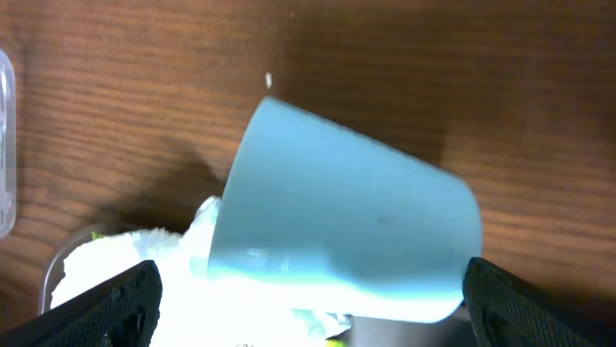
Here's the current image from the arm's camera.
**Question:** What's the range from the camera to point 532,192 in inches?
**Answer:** 5.8 inches, roughly.

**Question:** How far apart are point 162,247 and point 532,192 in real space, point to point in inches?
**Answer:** Roughly 6.7 inches.

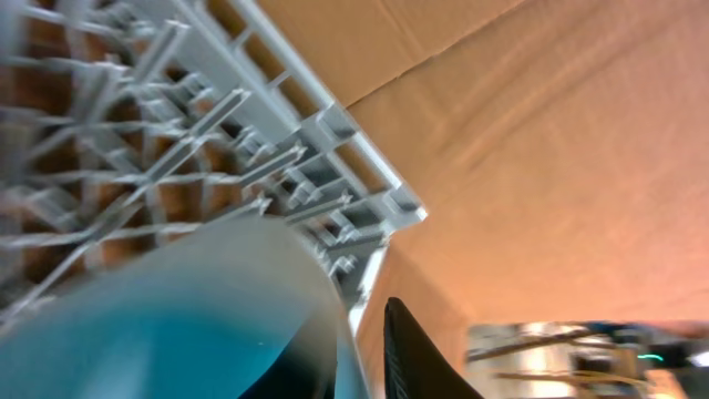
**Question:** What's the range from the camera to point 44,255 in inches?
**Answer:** 8.2 inches, roughly.

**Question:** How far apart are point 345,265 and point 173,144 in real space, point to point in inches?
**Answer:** Roughly 7.8 inches.

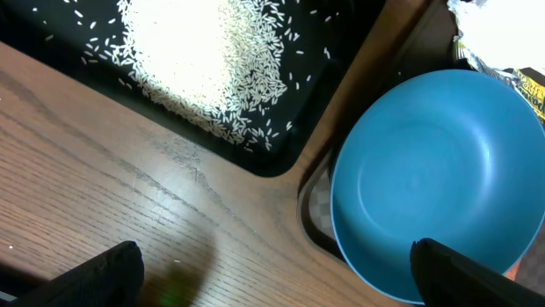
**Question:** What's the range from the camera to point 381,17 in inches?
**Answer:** 10.1 inches, roughly.

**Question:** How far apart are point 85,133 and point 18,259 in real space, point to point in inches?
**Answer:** Roughly 5.1 inches.

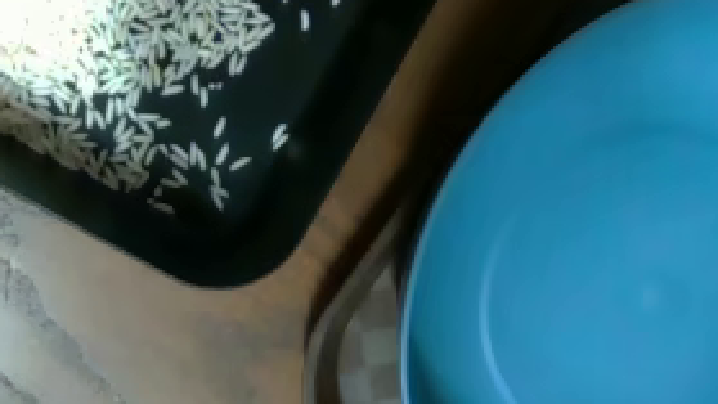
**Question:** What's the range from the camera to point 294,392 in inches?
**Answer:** 10.8 inches, roughly.

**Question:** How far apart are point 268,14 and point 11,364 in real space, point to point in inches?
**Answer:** Roughly 5.3 inches.

